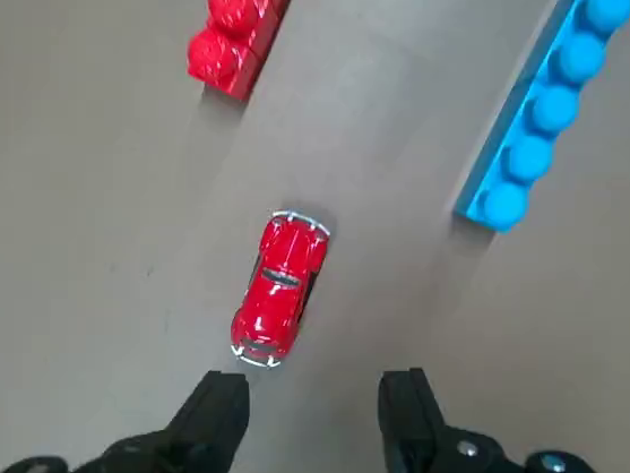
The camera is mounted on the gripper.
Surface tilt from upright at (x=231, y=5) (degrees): 80
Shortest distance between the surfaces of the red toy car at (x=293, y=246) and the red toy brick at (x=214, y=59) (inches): 3.1
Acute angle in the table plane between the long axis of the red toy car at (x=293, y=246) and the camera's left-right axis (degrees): 70
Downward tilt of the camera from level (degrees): 81
